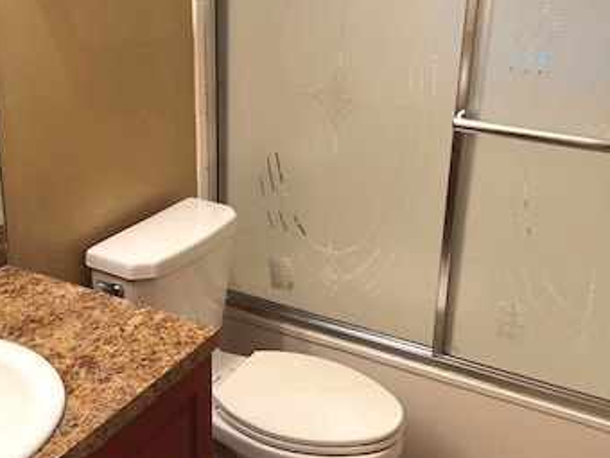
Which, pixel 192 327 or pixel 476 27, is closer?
pixel 192 327

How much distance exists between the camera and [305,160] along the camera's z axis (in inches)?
94.2

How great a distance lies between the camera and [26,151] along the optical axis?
71.0 inches

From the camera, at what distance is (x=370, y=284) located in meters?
2.44

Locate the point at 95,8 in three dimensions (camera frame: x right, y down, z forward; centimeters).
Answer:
(-46, -49, 191)

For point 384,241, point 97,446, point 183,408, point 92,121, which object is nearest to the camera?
point 97,446

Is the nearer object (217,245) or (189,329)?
(189,329)

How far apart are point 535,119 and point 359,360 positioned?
85 cm

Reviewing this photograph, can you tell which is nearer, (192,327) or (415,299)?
(192,327)

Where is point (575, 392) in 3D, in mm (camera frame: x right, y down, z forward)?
(667, 403, 2234)

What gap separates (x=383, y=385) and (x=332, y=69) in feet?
2.92

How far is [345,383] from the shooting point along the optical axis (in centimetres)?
217

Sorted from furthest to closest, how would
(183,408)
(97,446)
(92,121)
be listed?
(92,121)
(183,408)
(97,446)

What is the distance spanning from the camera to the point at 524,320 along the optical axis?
2.24 meters

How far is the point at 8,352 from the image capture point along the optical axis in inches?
55.9

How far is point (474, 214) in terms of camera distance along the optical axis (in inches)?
86.9

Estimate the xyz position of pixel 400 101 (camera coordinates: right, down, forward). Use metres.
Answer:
(0.24, -0.32, 2.20)

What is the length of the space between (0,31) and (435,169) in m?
1.10

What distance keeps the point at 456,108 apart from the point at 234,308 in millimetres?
955

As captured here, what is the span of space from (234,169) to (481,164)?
0.73m

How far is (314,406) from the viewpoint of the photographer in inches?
81.6

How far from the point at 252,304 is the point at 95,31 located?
103 centimetres

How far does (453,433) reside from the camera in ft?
7.96
